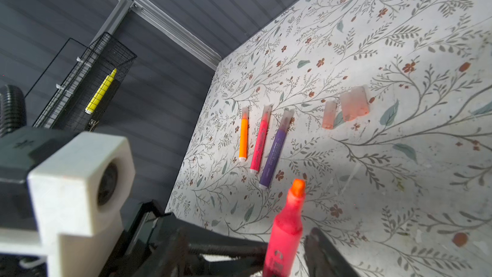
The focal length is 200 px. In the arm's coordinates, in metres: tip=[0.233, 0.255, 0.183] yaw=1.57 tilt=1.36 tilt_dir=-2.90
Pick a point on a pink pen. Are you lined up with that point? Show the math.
Pink pen: at (260, 143)
Spot straight below the gripper: (283, 250)
Offset right in the picture ≈ -0.126 m
Offset up in the picture ≈ 0.214 m
Picture right, in the arm's axes = (cos(yaw), sin(yaw)) = (cos(1.57), sin(1.57)) = (0.001, 1.000)
Picture up, in the arm's axes = (-sin(yaw), cos(yaw)) = (-1.000, 0.001)
Move = offset right · picture right + offset up · picture up = -0.126 · (0.001, 1.000) + 0.214 · (-1.000, 0.001) = (-0.214, -0.126) m
Goal = tip + move = (0.233, 0.255) + (-0.214, -0.126) = (0.019, 0.129) m
Length of the move = √((-0.214)² + (-0.126)²) = 0.248 m
Lined up (within 0.02 m)? 0.248 ≥ 0.02, so no
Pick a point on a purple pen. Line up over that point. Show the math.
Purple pen: at (286, 119)
Spot straight below the gripper: (283, 250)
Offset right in the picture ≈ -0.061 m
Offset up in the picture ≈ 0.227 m
Picture right, in the arm's axes = (cos(yaw), sin(yaw)) = (cos(1.57), sin(1.57)) = (0.001, 1.000)
Picture up, in the arm's axes = (-sin(yaw), cos(yaw)) = (-1.000, 0.001)
Move = offset right · picture right + offset up · picture up = -0.061 · (0.001, 1.000) + 0.227 · (-1.000, 0.001) = (-0.227, -0.061) m
Goal = tip + move = (0.233, 0.255) + (-0.227, -0.061) = (0.006, 0.194) m
Length of the move = √((-0.227)² + (-0.061)²) = 0.235 m
Lined up to begin with (within 0.02 m)? 0.235 ≥ 0.02, so no
